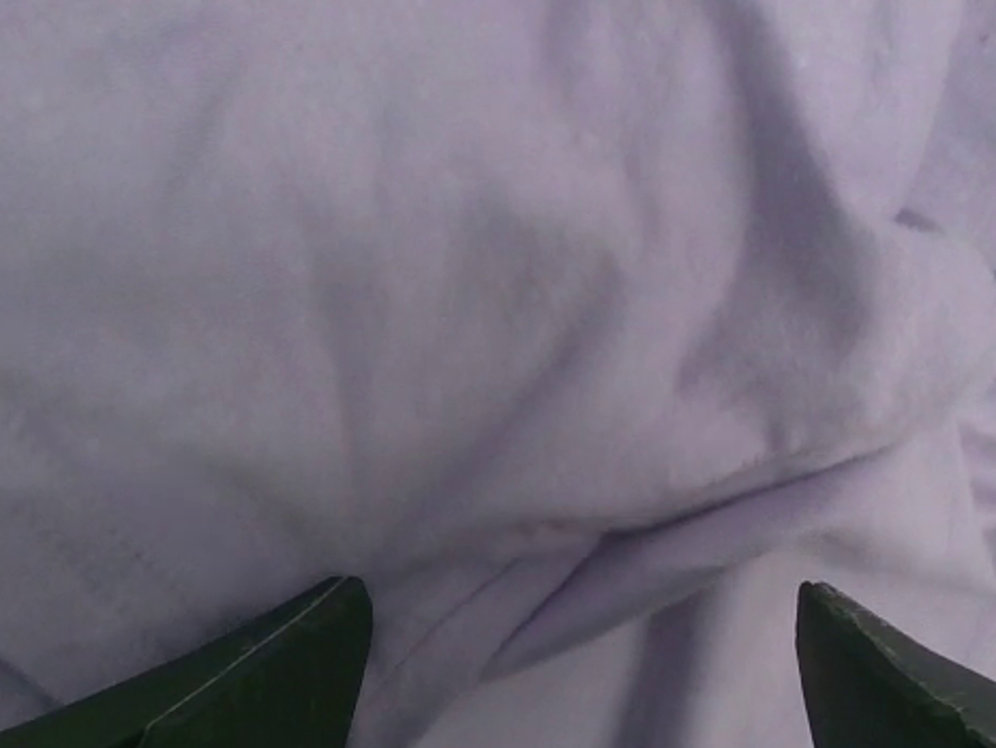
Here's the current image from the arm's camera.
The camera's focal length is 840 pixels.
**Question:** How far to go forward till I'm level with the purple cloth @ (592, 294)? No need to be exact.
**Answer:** 6 cm

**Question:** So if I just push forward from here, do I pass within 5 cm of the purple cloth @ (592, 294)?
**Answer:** yep

